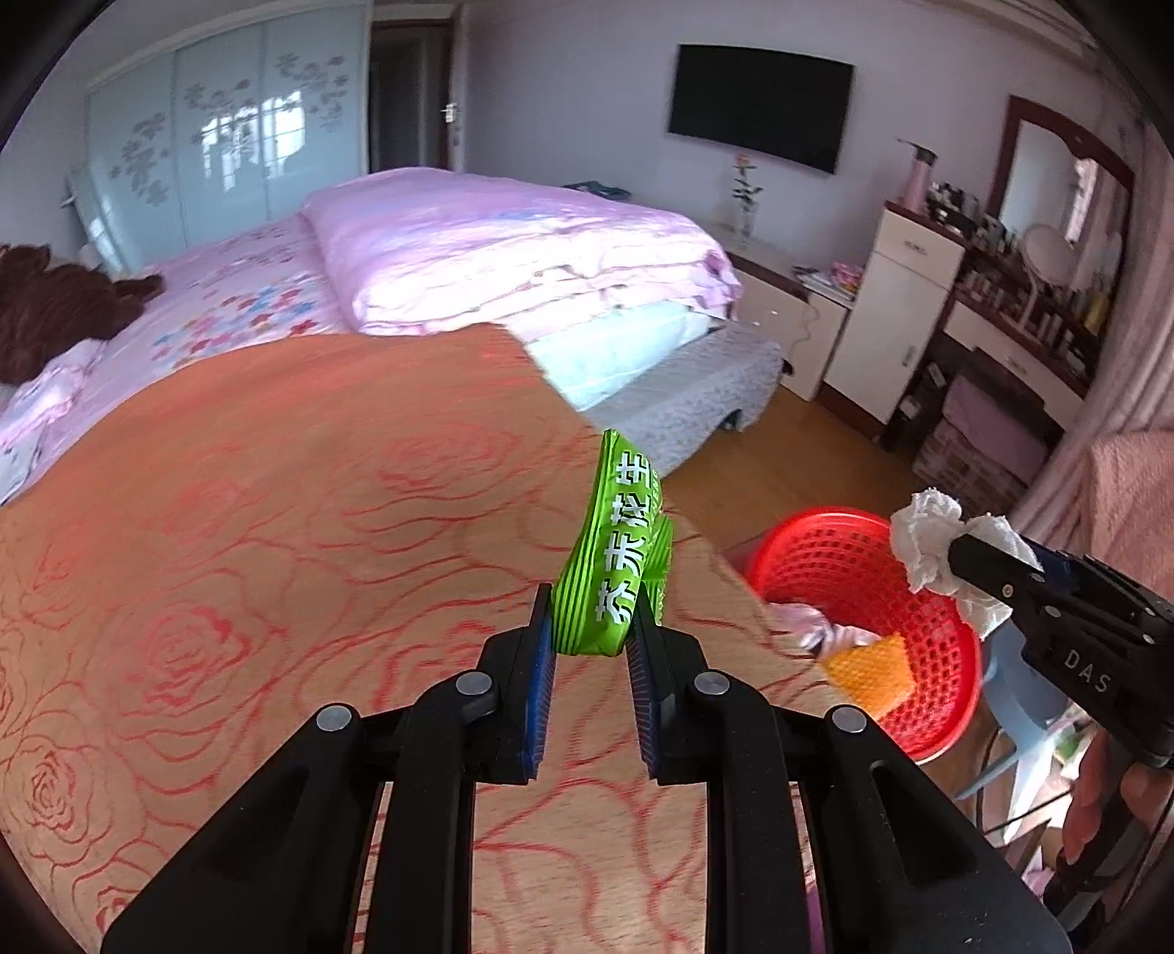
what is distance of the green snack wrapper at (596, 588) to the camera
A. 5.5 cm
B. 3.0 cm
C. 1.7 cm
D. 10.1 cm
D.
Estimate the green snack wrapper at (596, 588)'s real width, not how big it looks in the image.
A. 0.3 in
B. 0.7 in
B.
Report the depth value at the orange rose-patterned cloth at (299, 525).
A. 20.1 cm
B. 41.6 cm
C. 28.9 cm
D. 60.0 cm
A.
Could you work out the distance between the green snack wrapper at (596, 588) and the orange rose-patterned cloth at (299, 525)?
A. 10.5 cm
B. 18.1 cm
B.
